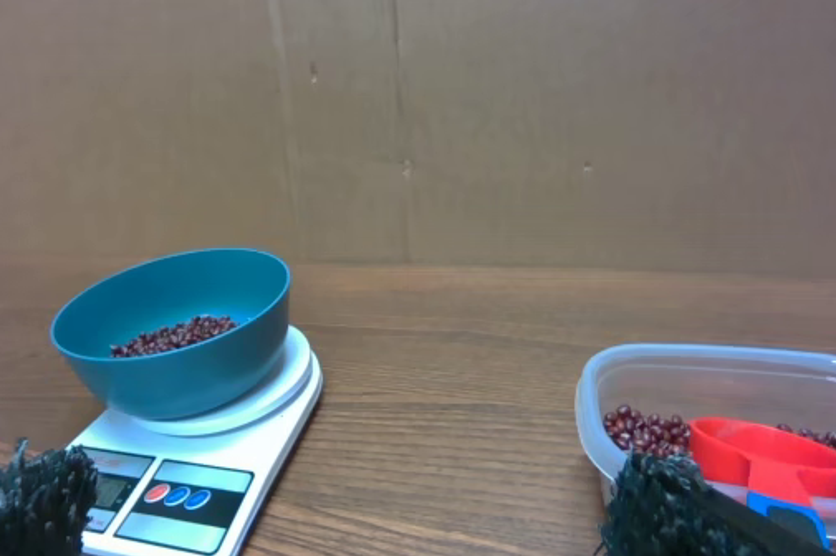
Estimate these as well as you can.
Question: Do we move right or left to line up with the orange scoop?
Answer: right

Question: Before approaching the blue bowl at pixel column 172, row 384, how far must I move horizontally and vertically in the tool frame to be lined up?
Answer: 114 millimetres left, then 121 millimetres down

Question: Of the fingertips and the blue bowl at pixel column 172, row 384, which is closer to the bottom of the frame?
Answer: the fingertips

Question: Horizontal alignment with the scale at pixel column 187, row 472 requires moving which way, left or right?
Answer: left

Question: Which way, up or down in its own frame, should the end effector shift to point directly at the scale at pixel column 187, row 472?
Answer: down

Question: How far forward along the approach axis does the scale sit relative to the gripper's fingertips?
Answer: 184 millimetres

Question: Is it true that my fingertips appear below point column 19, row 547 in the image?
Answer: no

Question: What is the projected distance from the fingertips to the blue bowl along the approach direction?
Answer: 199 millimetres

